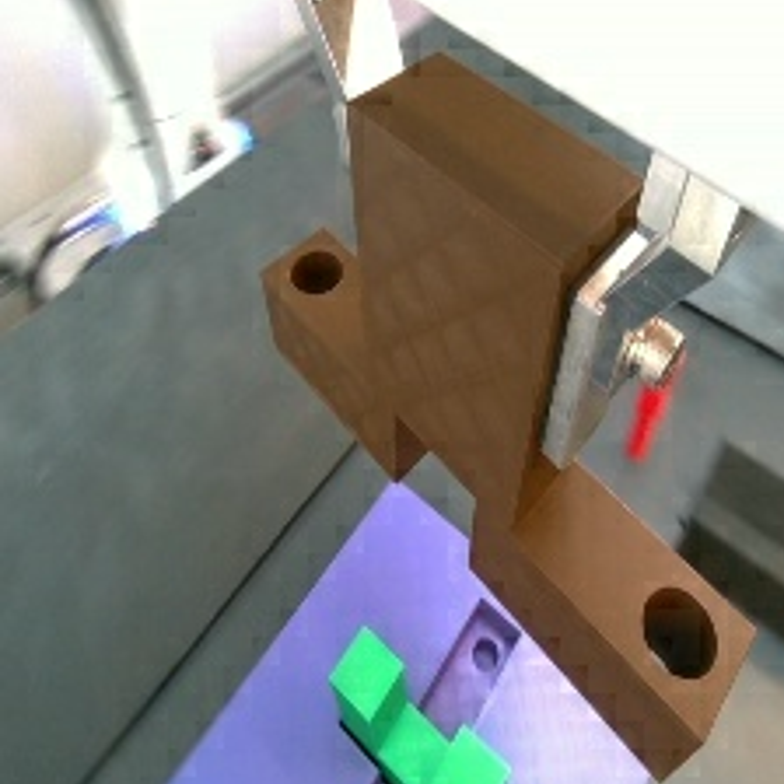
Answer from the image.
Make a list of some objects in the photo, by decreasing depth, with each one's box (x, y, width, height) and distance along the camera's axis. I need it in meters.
- red object: [626, 357, 60, 105], 0.454 m
- green block: [329, 626, 77, 130], 0.302 m

